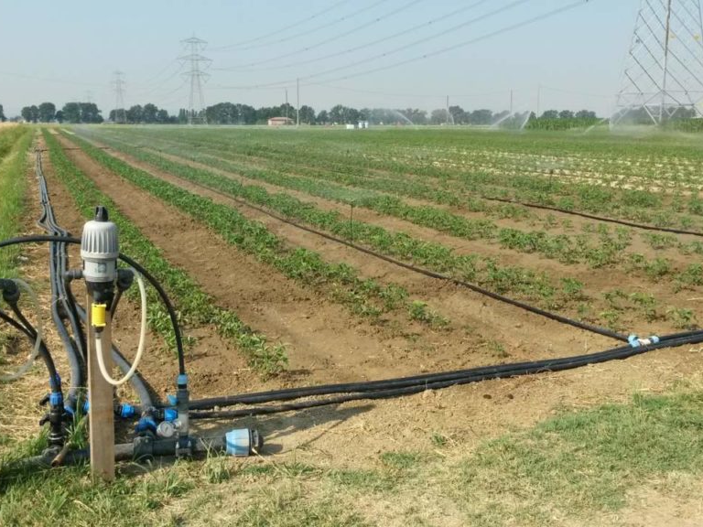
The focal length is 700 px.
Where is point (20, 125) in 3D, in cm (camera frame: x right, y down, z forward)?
(-3749, -1561, 7996)

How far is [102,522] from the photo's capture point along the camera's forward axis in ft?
10.4

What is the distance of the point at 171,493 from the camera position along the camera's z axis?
135 inches

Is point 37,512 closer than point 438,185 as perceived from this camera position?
Yes

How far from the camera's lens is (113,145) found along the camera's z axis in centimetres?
3796

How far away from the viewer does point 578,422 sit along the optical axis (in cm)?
423

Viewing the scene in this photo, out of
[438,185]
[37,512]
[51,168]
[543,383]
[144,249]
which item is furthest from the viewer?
[51,168]

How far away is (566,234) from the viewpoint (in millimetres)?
10839

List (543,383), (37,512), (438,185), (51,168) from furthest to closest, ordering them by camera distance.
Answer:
(51,168), (438,185), (543,383), (37,512)

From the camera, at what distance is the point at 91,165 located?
25.4m

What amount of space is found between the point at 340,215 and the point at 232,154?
18.9 meters

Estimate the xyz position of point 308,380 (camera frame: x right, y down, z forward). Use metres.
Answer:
(-0.32, 0.87, 5.24)

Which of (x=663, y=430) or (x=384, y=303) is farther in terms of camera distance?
(x=384, y=303)

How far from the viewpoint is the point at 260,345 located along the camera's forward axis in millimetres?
5855

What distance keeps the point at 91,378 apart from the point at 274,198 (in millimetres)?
11000

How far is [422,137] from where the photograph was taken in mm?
50293

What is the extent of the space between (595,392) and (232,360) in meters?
2.73

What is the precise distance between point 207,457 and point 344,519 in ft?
3.00

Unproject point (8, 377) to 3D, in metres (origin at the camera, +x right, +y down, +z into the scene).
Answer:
(-1.61, 0.53, 3.31)

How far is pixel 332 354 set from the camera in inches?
230

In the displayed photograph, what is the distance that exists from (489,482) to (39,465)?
2.27m

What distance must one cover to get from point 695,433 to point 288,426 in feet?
7.82

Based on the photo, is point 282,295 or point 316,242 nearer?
point 282,295
